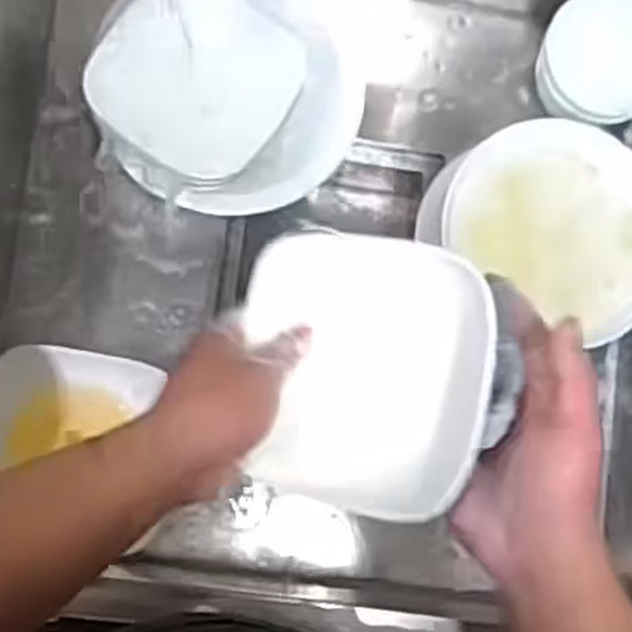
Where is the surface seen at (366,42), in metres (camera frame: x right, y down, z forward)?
(0.045, -0.246, 0.869)

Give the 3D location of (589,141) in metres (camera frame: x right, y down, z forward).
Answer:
(0.223, -0.141, 0.786)

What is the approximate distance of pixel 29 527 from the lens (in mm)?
404

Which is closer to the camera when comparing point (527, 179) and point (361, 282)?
point (361, 282)

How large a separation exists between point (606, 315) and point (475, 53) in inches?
11.51

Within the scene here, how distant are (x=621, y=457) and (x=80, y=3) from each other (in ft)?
2.013

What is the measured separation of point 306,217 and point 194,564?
36.0 cm

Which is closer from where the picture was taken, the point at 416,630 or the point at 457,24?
the point at 416,630

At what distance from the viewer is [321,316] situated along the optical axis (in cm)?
55.5

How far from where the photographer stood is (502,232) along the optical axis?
780mm

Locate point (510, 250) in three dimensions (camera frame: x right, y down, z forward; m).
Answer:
(0.161, -0.053, 0.785)

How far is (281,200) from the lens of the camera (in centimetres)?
80.5

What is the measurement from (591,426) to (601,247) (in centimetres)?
33.4

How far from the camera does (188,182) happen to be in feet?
2.462

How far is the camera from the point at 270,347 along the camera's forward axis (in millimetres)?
548

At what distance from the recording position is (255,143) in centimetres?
74.5

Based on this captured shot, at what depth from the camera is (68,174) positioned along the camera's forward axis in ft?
2.633

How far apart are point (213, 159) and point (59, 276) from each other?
166mm

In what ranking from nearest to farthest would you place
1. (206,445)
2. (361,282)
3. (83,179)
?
(206,445), (361,282), (83,179)

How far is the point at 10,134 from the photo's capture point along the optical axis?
74.5 cm

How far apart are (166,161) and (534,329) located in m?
0.350

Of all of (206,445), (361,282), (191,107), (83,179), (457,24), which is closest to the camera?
(206,445)

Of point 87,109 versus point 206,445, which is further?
point 87,109
